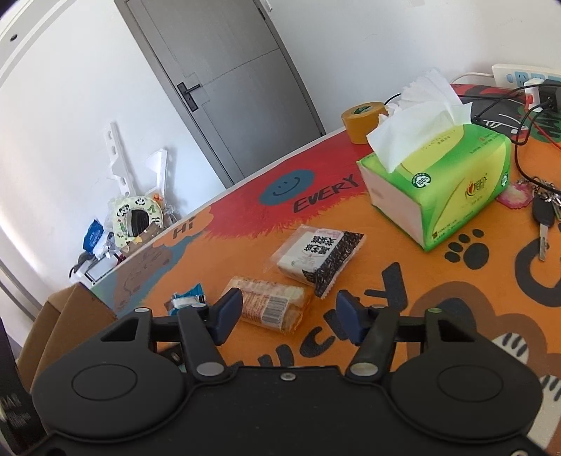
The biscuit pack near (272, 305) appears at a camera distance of 206mm.
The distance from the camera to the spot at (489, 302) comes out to 140mm.
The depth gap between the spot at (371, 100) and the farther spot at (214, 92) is 536mm.
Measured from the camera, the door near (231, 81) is 1564mm away.
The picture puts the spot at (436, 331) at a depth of 70mm.
